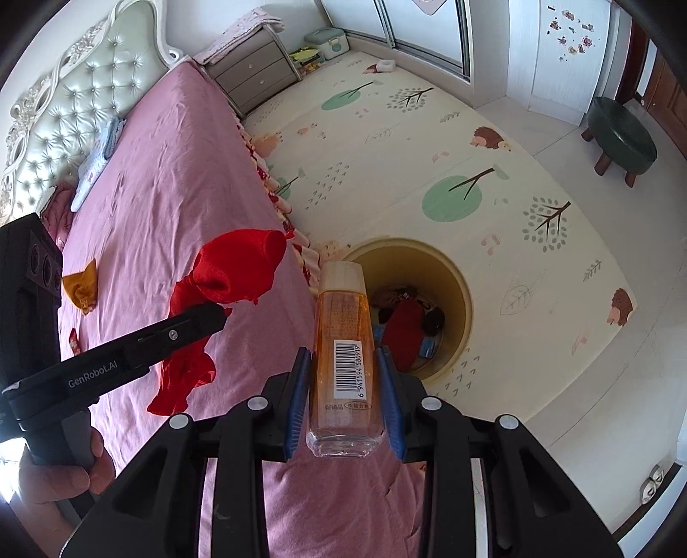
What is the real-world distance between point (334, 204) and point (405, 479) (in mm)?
821

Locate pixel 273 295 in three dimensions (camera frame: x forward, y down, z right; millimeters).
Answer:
(335, 9, -89)

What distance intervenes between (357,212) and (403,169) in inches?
9.13

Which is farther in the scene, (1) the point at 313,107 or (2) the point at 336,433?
(1) the point at 313,107

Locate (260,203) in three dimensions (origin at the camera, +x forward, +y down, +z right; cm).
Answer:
(53.2, -18.5, -17.6)

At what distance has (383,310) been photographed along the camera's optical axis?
0.713 m

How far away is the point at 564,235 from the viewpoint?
0.603 metres

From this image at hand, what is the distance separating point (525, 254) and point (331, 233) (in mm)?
622

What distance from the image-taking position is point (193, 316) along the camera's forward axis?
0.135 meters

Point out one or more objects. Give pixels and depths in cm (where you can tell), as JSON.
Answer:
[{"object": "patterned play mat", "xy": [387, 141], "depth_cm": 88.6}, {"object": "bin", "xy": [407, 243], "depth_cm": 48.5}, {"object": "green stool", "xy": [619, 136]}, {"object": "small red wrapper", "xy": [74, 342]}, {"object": "nightstand", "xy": [253, 72], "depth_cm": 103.1}, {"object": "orange liquid bottle", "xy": [341, 326], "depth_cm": 12.6}]

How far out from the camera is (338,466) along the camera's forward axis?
0.765ft

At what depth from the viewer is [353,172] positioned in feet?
2.924

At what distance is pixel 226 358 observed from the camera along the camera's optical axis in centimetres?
26.1

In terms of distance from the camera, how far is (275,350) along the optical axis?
0.280 metres

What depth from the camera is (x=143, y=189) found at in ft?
1.439

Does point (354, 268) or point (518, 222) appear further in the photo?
point (518, 222)

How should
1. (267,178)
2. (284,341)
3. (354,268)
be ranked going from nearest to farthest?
(354,268)
(284,341)
(267,178)

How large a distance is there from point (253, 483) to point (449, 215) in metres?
0.828
